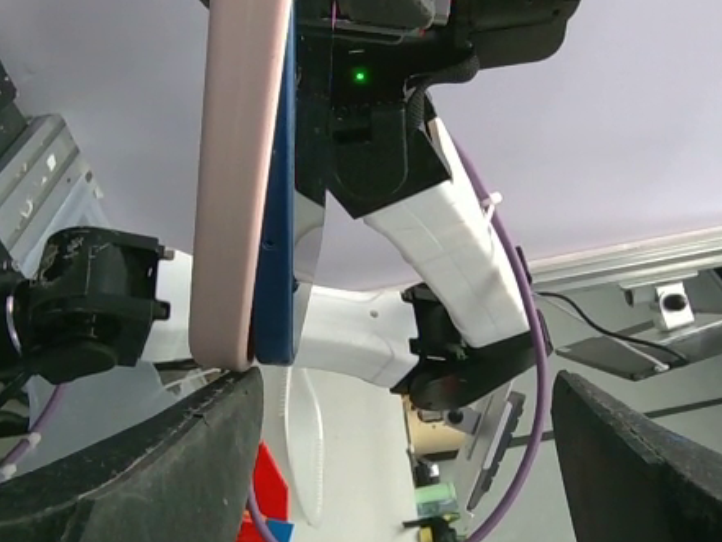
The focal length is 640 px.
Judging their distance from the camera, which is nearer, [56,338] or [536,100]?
[56,338]

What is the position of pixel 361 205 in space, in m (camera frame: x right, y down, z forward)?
(0.001, -0.032, 0.318)

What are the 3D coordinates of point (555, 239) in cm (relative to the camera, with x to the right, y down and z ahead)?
(23.7, -3.8, 76.8)

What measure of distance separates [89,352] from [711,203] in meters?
0.686

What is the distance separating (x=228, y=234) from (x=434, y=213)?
0.244 meters

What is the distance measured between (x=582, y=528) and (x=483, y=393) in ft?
1.262

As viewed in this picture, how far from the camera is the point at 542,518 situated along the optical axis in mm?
2565

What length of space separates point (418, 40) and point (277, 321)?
0.192m

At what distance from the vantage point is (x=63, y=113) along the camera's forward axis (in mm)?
660

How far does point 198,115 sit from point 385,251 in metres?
0.255

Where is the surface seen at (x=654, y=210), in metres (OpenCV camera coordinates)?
(0.350, -0.073, 0.743)

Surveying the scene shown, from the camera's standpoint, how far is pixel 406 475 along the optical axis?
2527mm

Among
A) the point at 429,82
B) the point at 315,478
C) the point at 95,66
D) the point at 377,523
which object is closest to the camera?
the point at 429,82

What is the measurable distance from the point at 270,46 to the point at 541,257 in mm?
722

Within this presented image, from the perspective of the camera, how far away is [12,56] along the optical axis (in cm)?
60.6

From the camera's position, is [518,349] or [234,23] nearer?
[234,23]

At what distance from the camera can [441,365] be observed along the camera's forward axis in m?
0.481

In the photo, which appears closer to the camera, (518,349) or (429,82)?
(429,82)

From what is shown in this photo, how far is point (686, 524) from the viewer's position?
0.072m

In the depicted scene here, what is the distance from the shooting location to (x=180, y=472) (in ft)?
0.319

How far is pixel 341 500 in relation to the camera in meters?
2.457

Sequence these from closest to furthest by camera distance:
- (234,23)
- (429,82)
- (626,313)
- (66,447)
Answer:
(234,23) → (429,82) → (66,447) → (626,313)

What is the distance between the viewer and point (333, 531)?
7.756 feet
